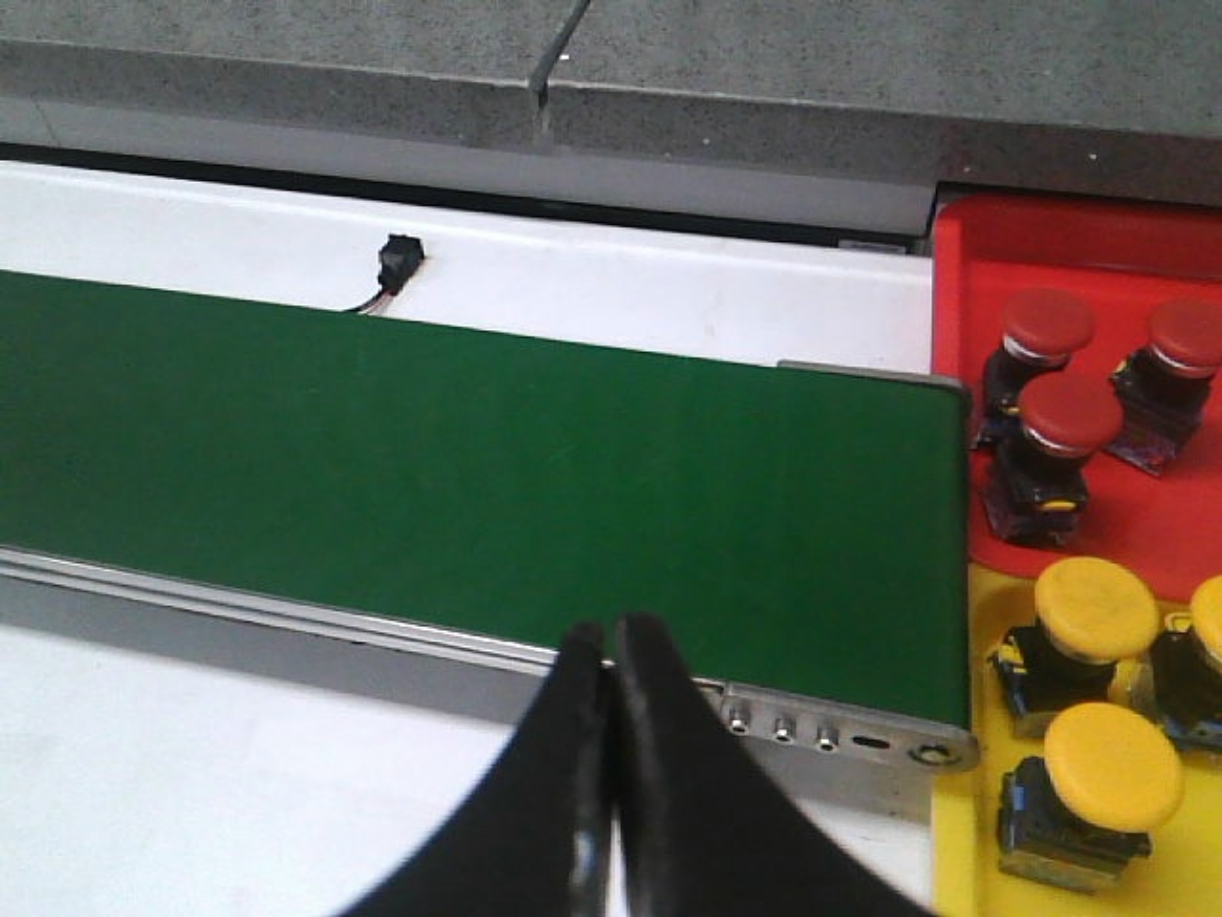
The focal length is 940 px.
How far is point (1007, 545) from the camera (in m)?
0.381
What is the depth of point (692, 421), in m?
0.386
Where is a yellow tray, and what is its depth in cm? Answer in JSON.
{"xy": [1173, 883], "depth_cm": 32.3}
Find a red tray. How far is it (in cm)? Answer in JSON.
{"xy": [1127, 256], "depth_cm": 51.7}
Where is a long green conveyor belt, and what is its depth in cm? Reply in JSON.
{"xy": [499, 486], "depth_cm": 36.9}
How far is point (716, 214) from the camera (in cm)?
57.4
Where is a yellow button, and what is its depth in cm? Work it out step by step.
Position in the image: (1114, 768)
Edge pixels: (1049, 767), (1180, 767)
Size in pixels = 1180 − 1049 = 131 px
Real size ≈ 3.7 cm
Depth = focal length × real size ÷ size in pixels = 940 × 3.7 ÷ 131 = 26.5 cm
